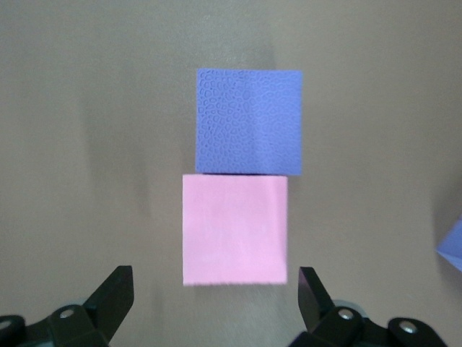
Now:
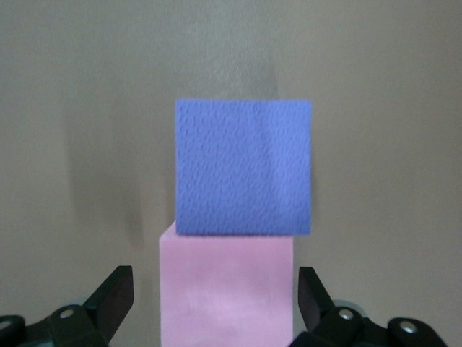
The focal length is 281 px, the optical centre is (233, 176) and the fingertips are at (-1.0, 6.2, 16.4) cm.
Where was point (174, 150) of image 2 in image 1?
[193, 109]
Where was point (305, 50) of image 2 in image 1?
[299, 39]
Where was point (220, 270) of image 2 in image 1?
[230, 202]
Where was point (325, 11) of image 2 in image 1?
[316, 6]
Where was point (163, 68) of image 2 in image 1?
[181, 52]
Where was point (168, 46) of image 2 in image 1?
[185, 34]
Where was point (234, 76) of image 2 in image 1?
[240, 59]
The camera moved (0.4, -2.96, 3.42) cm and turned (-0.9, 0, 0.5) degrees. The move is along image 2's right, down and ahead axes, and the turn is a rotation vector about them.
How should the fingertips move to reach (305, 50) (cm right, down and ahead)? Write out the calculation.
Match in image 1: (299, 39)
Lens distortion: small, but the shift is too small to rely on once the turn is undone
Depth ≈ 18.2 cm
Right of the camera = (x - centre x) * depth / focal length = (305 - 233) * 18.2 / 281 = 4.7 cm
Down from the camera = (y - centre y) * depth / focal length = (50 - 176) * 18.2 / 281 = -8.2 cm
Offset = (right, down, depth) - fingertips = (4.7, -8.2, 18.2) - (-1.0, 6.2, 16.4) = (5.7, -14.4, 1.8) cm
Is that point where the fingertips would close? no
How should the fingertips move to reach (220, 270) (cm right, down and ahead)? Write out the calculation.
Match in image 1: (230, 202)
Lens distortion: small
With the camera's turn undone = (230, 202) rotated by (0.9, 0, -0.5) degrees = (230, 198)
Disparity in y = 198 - 270 = -72 px
Pixels from centre = 198 - 176 = 22 px
Depth = (focal length * move down - pixels from centre * move ahead) / disparity = (281 * (-2.96) - 22 * 3.42) / (-72) = (-831.76 - 75.24) / (-72) = -907 / (-72) = 12.6 cm
Right of the camera = (x - centre x) * depth / focal length = (220 - 233) * 12.6 / 281 = -0.6 cm
Down from the camera = (y - centre y) * depth / focal length = (270 - 176) * 12.6 / 281 = 4.2 cm
Offset = (right, down, depth) - fingertips = (-0.6, 4.2, 12.6) - (-1.0, 6.2, 16.4) = (0.4, -2.0, -3.8) cm
Is that point where the fingertips would close? no
